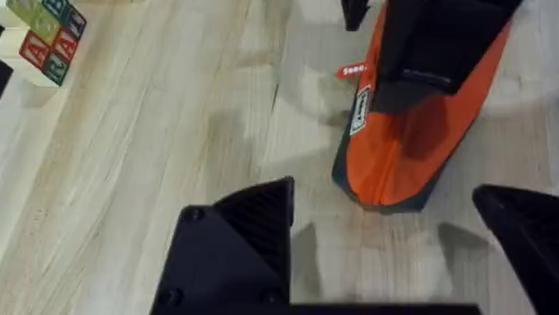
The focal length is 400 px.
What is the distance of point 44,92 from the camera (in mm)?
448

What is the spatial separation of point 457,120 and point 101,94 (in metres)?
0.347

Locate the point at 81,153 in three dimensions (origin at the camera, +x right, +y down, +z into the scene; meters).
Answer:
(-0.194, -0.004, 0.403)

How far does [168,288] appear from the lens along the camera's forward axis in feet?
0.418

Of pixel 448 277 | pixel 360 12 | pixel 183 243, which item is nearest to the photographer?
pixel 183 243

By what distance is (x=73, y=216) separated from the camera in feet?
1.228

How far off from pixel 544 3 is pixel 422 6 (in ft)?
0.952

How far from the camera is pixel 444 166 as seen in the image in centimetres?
31.5

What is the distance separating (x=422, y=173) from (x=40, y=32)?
39.3 cm

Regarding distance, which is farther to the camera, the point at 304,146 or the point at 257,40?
the point at 257,40

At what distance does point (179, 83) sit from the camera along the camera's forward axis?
41.2 cm

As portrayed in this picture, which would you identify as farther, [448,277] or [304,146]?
[304,146]

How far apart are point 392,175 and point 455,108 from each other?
6.9cm

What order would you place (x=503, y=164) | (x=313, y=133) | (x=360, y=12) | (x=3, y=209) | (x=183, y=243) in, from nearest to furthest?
(x=183, y=243), (x=360, y=12), (x=503, y=164), (x=313, y=133), (x=3, y=209)

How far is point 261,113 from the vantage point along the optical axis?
14.75 inches

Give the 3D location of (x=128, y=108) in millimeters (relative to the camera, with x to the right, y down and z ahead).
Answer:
(-151, -49, 413)

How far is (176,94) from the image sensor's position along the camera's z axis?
0.406m

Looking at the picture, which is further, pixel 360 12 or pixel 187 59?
pixel 187 59

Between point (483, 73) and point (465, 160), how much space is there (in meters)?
0.068

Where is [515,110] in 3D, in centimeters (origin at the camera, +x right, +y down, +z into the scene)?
(19.3, -3.9, 32.4)

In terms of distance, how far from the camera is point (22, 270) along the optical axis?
1.194 feet

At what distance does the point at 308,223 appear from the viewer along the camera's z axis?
12.70 inches

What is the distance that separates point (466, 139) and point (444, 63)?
17.8cm
